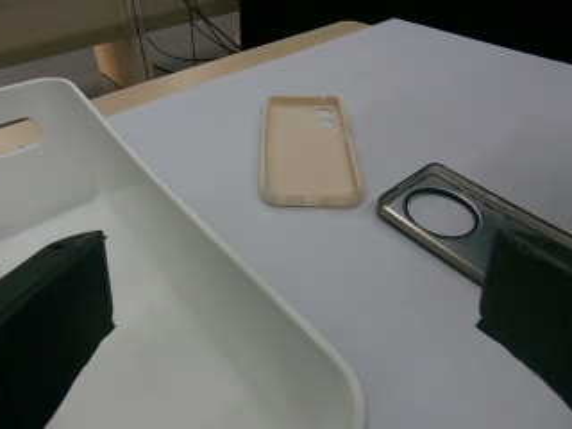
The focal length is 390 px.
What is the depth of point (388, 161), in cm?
34.9
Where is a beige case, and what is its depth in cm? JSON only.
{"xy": [308, 159], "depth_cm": 34.9}
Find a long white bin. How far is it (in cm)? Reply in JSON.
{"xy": [213, 360], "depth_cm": 20.9}
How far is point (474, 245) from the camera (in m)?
0.273
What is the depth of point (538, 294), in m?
0.072
